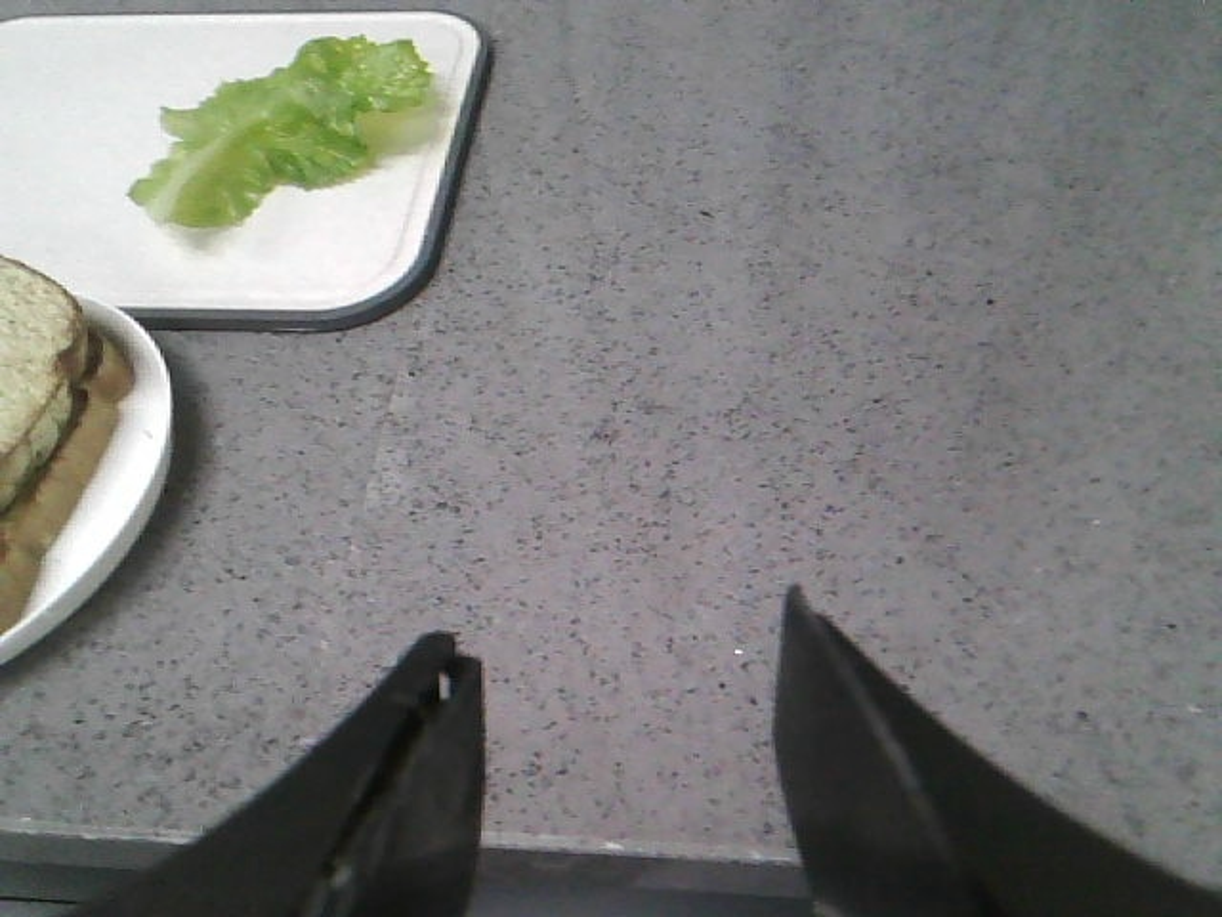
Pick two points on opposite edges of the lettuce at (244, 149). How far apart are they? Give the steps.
Physical size: about 14.9 cm
Opposite edges: (135, 200), (426, 65)
Apparent size = sqrt((426 - 135)^2 + (200 - 65)^2) = 321 px
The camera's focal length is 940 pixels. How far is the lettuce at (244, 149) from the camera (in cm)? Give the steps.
Depth = focal length * physical size / apparent size = 940 * 14.9 / 321 = 43.6 cm
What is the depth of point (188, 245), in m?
0.422
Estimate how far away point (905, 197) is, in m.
0.422
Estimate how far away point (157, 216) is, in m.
0.412
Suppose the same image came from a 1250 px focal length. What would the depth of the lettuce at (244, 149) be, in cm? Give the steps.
Depth = focal length * physical size / apparent size = 1250 * 14.9 / 321 = 58.0 cm
